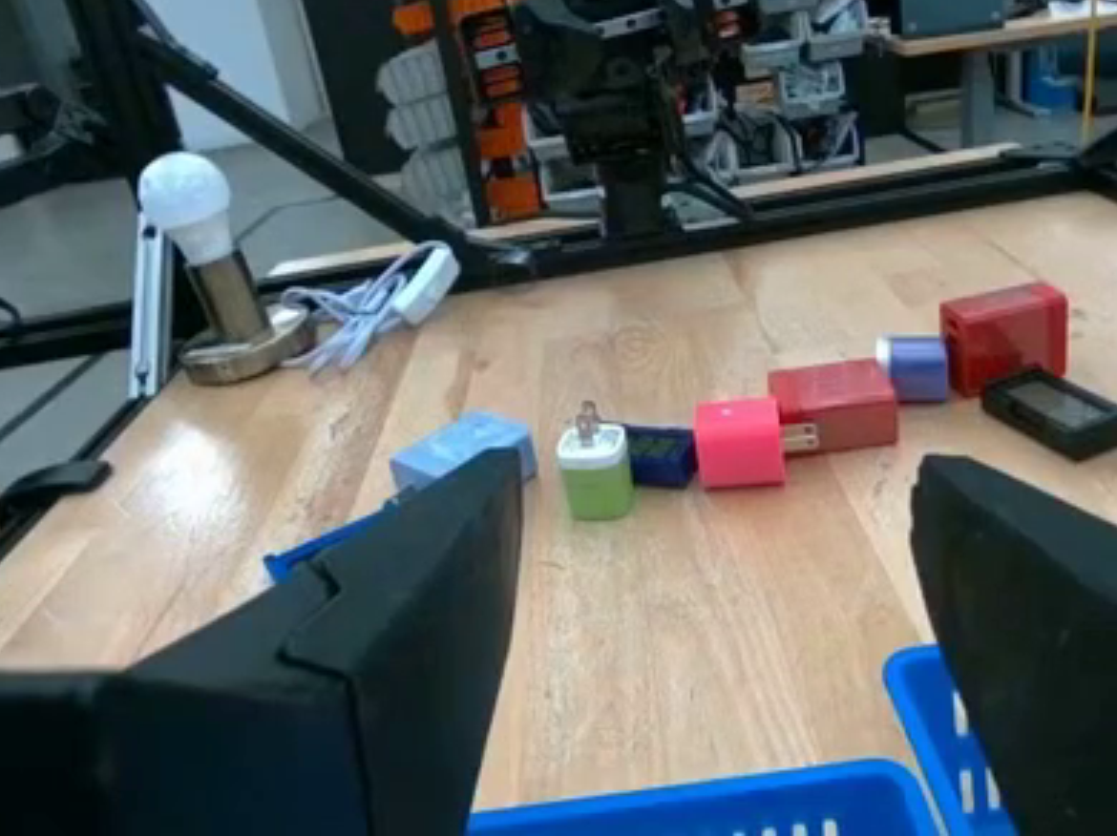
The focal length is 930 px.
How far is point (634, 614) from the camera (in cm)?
35.6
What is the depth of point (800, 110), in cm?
234.0
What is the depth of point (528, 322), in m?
0.670
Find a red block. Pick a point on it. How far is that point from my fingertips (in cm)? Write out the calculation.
Where the fingertips would meet: at (712, 483), depth: about 10.9 cm
Red block: at (1003, 324), depth: about 45.4 cm
Forward = object depth - fingertip depth = 45.4 - 10.9 = 34.5 cm
Right of the fingertips: about 17.7 cm
Down from the fingertips: about -1.9 cm
Straight-line distance = sqrt(forward^2 + right^2 + down^2) = sqrt(34.5^2 + 17.7^2 + (-1.9)^2) = 38.8 cm
